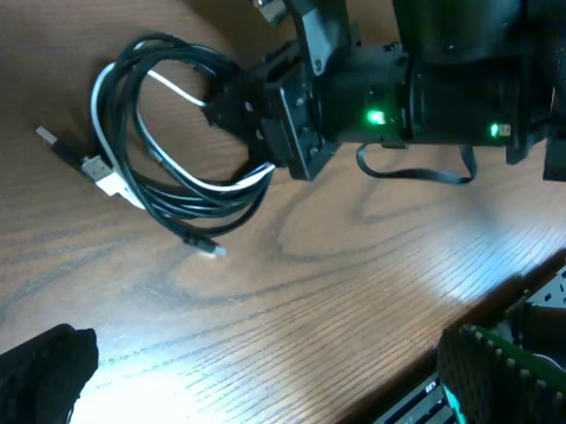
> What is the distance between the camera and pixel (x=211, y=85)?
30.6 centimeters
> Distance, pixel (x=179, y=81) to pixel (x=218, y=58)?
3.7 centimeters
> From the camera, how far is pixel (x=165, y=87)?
28.6 centimeters
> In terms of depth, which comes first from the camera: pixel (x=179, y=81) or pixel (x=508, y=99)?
pixel (x=508, y=99)
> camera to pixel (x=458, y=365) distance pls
9.7 centimeters
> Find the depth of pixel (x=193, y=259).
28.0 centimeters
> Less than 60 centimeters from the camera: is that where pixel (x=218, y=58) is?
yes
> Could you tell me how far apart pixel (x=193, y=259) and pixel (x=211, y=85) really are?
14.0 centimeters
